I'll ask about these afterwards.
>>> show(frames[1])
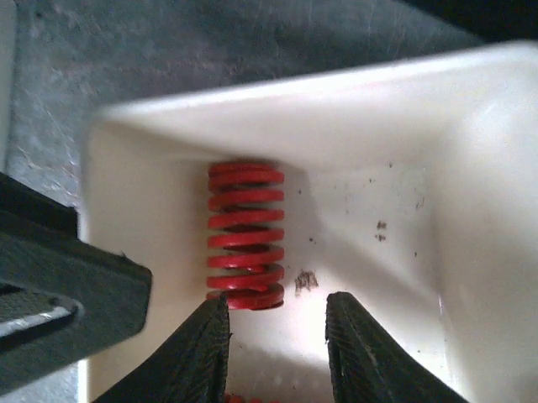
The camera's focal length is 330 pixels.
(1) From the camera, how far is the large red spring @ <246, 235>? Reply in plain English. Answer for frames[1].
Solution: Around 4.8 inches.
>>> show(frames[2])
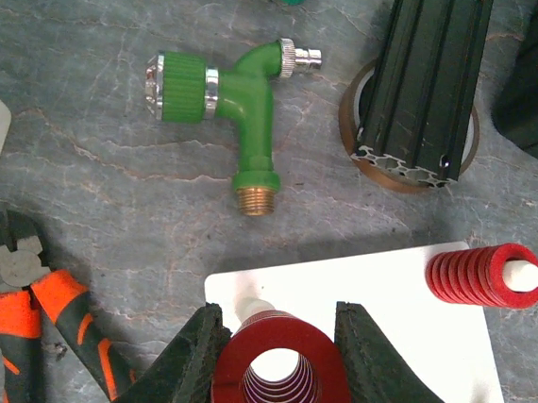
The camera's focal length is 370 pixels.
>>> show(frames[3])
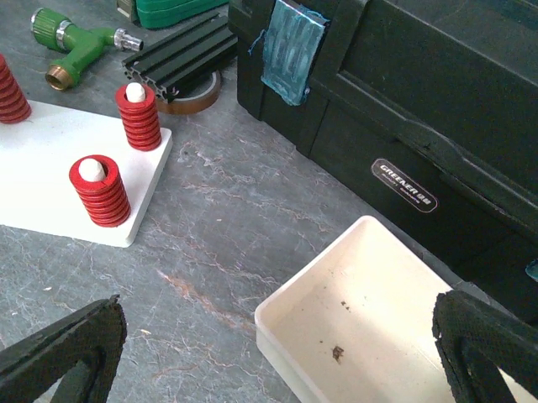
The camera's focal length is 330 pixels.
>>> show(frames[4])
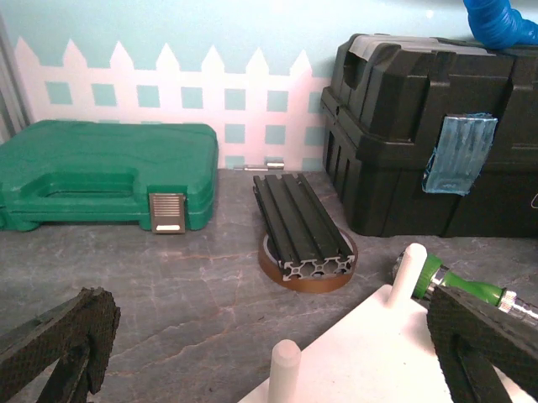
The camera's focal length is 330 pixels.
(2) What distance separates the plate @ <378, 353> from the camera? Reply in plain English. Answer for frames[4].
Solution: The depth is 8.6 inches.
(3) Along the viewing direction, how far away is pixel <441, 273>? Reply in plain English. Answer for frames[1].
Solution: Looks like 4.8 inches.
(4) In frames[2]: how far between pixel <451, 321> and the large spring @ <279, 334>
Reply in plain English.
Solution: ~6.7 inches
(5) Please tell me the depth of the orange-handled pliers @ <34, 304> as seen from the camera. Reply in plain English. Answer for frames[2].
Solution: 7.3 inches or so.
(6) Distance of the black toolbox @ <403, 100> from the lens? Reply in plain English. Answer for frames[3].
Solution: It's 8.7 inches away.
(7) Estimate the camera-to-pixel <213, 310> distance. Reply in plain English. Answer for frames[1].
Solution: I'd estimate 3.2 inches.
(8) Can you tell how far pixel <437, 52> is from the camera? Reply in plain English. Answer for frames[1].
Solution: Its depth is about 5.2 inches.
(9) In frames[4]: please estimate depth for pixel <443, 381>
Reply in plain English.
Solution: Close to 8.1 inches.
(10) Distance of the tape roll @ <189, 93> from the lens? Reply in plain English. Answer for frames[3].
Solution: Approximately 13.5 inches.
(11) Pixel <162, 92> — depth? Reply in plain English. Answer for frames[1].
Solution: It's 6.3 inches away.
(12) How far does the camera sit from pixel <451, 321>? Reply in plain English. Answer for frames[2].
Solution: That's 8.3 inches.
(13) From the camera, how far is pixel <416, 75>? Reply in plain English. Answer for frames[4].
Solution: Roughly 11.0 inches.
